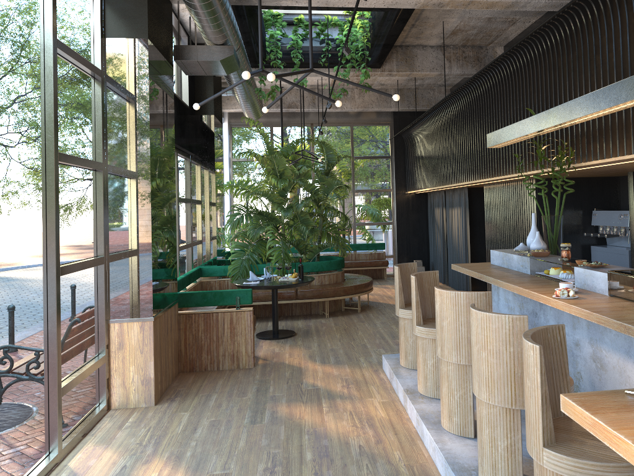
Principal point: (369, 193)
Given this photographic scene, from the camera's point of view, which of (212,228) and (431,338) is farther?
(212,228)

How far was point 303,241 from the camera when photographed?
9.31 meters

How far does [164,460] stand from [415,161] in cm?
922

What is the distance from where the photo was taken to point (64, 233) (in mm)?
4116

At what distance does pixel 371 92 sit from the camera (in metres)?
12.7

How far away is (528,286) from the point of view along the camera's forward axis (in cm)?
425

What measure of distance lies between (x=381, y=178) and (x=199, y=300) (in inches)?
317

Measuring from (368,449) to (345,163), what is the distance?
32.6ft

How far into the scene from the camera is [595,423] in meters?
1.63

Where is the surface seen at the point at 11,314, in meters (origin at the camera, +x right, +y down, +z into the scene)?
(-2.16, 0.73, 3.33)

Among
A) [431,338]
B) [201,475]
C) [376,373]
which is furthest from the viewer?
[376,373]

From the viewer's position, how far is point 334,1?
605 centimetres

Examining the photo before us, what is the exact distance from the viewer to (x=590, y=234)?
23.6ft

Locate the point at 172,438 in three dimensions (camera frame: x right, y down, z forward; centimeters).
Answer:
(-148, 184, 415)

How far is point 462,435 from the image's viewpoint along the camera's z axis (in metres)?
3.67

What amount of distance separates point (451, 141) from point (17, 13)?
703cm

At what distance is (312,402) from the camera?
4829 millimetres

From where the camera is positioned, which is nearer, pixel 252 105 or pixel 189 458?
pixel 189 458

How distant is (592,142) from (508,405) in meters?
2.95

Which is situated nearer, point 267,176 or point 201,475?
point 201,475

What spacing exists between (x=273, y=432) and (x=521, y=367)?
2.24 m

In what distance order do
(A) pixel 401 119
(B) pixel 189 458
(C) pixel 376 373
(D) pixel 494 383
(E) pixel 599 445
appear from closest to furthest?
(E) pixel 599 445 → (D) pixel 494 383 → (B) pixel 189 458 → (C) pixel 376 373 → (A) pixel 401 119

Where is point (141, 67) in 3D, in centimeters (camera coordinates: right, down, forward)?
(-205, -113, 493)
